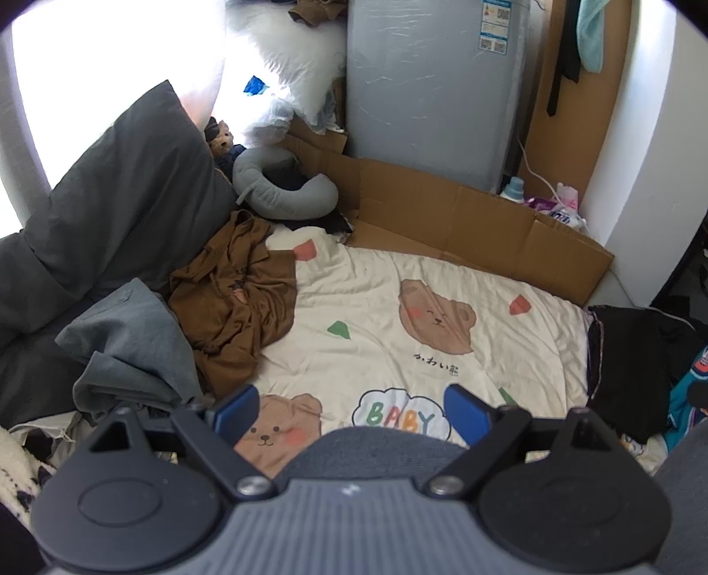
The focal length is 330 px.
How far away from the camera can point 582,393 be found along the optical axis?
593 mm

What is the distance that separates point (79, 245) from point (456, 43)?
94.0 cm

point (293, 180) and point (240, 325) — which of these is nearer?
point (240, 325)

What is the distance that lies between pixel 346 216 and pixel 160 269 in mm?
597

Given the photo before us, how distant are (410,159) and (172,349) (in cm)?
74.7

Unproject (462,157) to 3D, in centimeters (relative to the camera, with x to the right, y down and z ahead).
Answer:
(29.3, -39.2, 76.6)

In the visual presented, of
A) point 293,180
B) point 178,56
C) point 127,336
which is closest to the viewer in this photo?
point 127,336

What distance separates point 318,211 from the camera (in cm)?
88.7

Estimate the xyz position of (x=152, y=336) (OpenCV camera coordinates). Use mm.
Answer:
(-333, 49, 487)

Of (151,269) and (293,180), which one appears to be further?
(293,180)

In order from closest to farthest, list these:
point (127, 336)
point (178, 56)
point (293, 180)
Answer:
point (127, 336), point (178, 56), point (293, 180)

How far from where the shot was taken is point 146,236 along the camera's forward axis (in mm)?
643

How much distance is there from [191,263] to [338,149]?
0.518 m

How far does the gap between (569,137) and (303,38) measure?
821mm

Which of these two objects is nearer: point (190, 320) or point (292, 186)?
point (190, 320)

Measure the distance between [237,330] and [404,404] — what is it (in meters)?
0.367

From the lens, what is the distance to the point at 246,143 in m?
0.901

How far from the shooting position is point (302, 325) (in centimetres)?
72.9

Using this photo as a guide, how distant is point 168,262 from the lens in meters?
0.718

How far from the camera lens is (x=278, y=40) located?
0.657m

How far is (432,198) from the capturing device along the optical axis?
857mm

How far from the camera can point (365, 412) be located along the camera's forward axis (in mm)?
593

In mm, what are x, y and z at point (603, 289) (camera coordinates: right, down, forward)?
(684, -49, 700)
